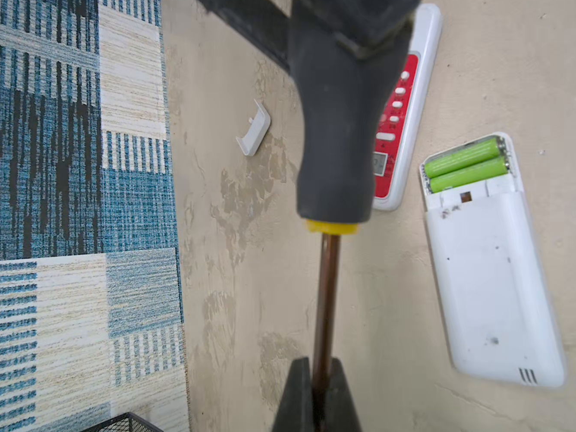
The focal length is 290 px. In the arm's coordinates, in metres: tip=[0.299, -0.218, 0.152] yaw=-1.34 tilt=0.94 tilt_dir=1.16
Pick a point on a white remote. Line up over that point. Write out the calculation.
White remote: pixel (493, 283)
Where the gripper would land: (455, 305)
Gap right in the picture ≈ 0.020 m
Gap up in the picture ≈ 0.016 m
Picture right, in the arm's axes = (cos(yaw), sin(yaw)) = (cos(-1.34), sin(-1.34)) = (0.229, -0.973)
Picture up, in the arm's axes = (-sin(yaw), cos(yaw)) = (0.973, 0.229)
Move = gap right × picture right + gap up × picture up = 0.020 × (0.229, -0.973) + 0.016 × (0.973, 0.229) = (0.020, -0.016) m
Goal = tip + move = (0.299, -0.218) + (0.020, -0.016) = (0.319, -0.234) m
Distance to move = √(0.020² + (-0.016)²) = 0.026 m
Already lined up (within 0.02 m)? 0.026 ≥ 0.02, so no
